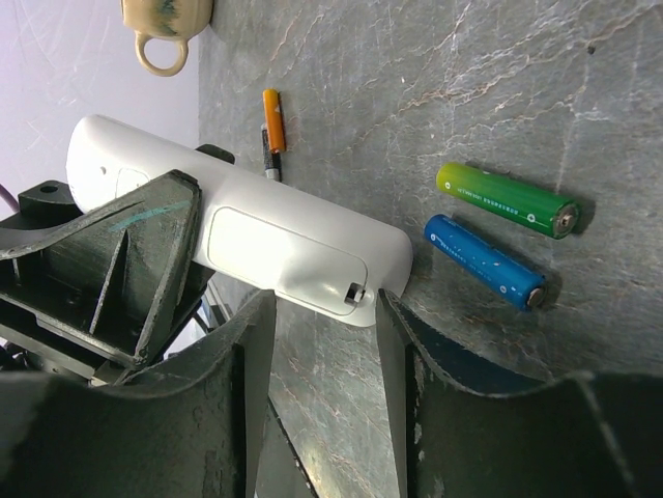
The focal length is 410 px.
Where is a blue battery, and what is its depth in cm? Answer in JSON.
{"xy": [505, 275], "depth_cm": 10.9}
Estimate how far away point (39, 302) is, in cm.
16.6
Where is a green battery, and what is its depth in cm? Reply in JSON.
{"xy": [549, 213], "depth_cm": 9.5}
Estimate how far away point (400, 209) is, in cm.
16.3
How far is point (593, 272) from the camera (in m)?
0.097
